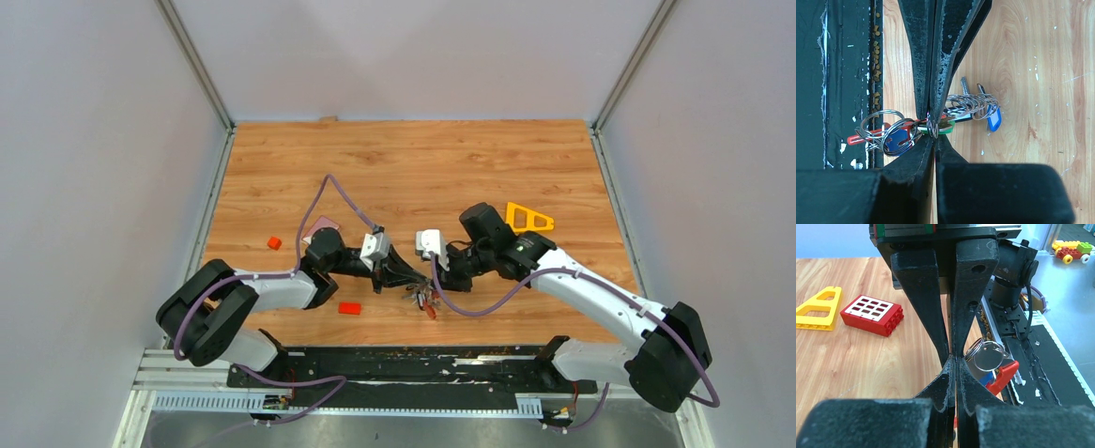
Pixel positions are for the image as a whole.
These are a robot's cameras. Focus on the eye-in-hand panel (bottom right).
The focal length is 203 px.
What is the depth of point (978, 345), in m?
0.15
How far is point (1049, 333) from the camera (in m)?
0.42
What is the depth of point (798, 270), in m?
0.53
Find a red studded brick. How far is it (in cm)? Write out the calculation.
Position in the image: (871, 315)
Edge pixels: (845, 308), (899, 322)
Size in pixels = √((899 - 845)² + (322 - 308)²) = 56 px
Physical size ≈ 10.3 cm
Depth = focal length · physical size / size in pixels = 203 · 10.3 / 56 = 37.3 cm
